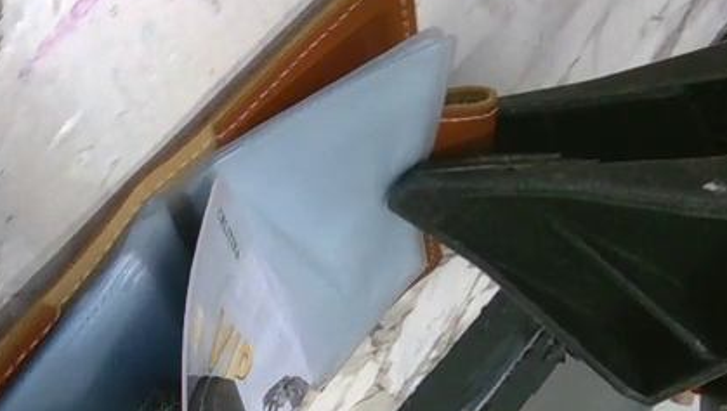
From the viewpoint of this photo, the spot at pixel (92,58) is 0.115 m away.
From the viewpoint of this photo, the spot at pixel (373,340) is 0.238 m away.
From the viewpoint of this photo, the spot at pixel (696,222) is 0.168 m away.
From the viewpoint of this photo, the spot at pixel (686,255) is 0.174 m away.
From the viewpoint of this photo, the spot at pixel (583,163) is 0.174 m away.
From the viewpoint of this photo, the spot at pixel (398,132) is 0.177 m away.
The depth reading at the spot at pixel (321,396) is 0.223 m.
